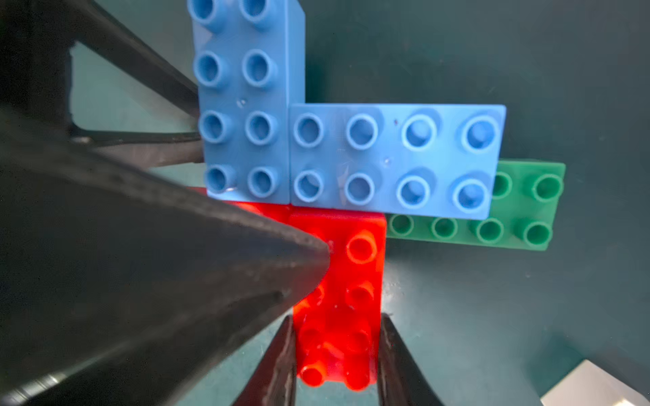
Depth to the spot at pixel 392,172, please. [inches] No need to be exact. 3 in
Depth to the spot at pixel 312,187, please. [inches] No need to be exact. 3 in
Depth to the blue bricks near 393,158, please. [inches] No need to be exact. 3 in
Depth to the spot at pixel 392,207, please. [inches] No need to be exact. 3 in
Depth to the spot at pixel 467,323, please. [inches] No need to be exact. 5 in
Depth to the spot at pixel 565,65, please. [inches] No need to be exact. 4 in
